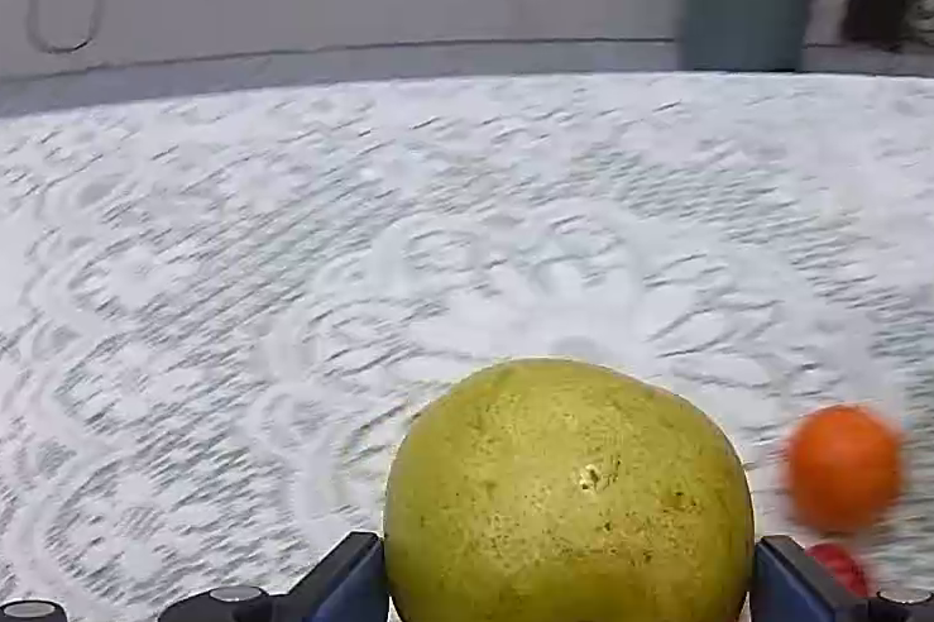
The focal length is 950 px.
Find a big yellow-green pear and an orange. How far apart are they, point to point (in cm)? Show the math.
Big yellow-green pear: at (569, 520), depth: about 12.3 cm
Orange: at (842, 463), depth: about 29.9 cm
Offset in the image plane: about 9.0 cm
Depth offset = 29.9 - 12.3 = 17.6 cm
Straight-line distance = sqrt(offset in the image plane^2 + depth offset^2) = sqrt(9.0^2 + 17.6^2) = 19.8 cm
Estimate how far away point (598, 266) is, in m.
0.432
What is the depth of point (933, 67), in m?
2.026
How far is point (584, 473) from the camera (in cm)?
12.6
